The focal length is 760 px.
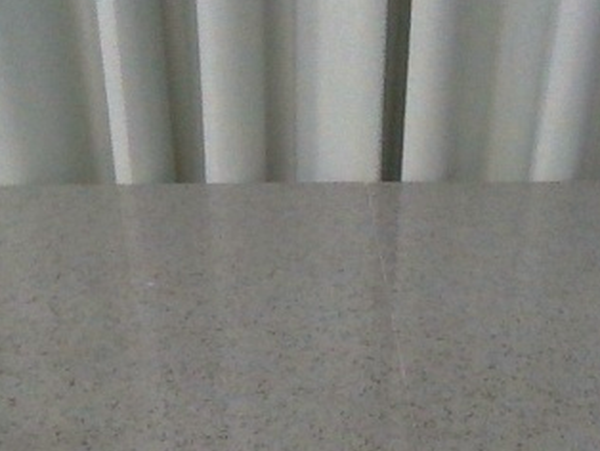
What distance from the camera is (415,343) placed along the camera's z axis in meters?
0.434

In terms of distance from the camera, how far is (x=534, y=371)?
16.06 inches

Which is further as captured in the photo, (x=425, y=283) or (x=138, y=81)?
(x=138, y=81)

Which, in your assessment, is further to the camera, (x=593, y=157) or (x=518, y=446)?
(x=593, y=157)

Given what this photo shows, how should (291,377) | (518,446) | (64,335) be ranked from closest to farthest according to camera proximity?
(518,446), (291,377), (64,335)

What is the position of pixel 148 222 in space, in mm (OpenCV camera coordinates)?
(-120, -1, 601)

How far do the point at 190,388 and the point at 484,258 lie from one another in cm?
24.8

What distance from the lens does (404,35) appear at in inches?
26.32

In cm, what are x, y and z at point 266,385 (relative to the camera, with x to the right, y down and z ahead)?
(-1.8, 8.4, 39.3)

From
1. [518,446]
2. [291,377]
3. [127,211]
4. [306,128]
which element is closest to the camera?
[518,446]

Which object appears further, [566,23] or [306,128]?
[306,128]

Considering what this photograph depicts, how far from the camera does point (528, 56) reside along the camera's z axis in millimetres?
668

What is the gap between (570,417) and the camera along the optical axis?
0.370 metres

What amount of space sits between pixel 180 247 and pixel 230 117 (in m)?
0.166

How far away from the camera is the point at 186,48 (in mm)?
673

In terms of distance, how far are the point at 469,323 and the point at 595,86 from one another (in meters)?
0.315

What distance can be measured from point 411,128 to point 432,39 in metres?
0.075

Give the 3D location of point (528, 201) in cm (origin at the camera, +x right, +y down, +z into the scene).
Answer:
(19.0, -1.8, 64.8)

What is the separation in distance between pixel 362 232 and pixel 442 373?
0.643 feet

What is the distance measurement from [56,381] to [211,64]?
348 millimetres

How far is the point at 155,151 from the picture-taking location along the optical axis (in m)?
0.701

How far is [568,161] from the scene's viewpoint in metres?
0.690

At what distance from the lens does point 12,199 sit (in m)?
0.644
